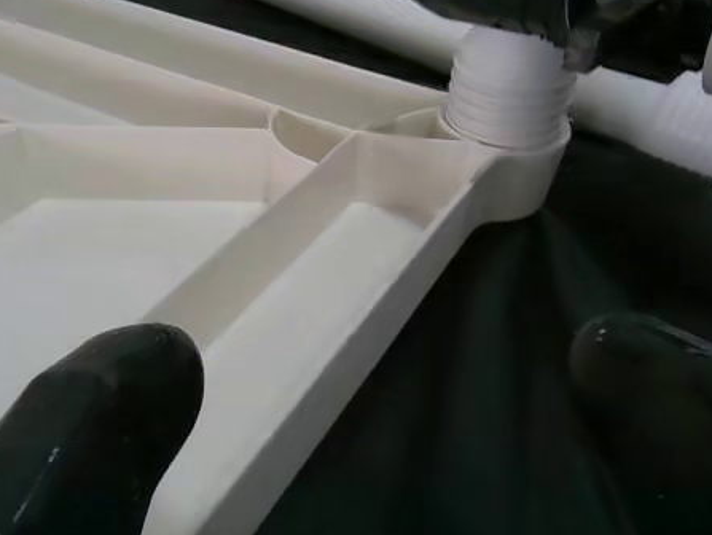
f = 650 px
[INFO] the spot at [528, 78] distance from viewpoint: 9.0 inches.
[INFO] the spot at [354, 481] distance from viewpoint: 6.3 inches.
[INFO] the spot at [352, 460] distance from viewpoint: 6.5 inches.
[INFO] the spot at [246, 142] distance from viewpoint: 9.4 inches.
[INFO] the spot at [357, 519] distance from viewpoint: 5.9 inches.
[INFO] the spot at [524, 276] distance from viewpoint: 9.4 inches.
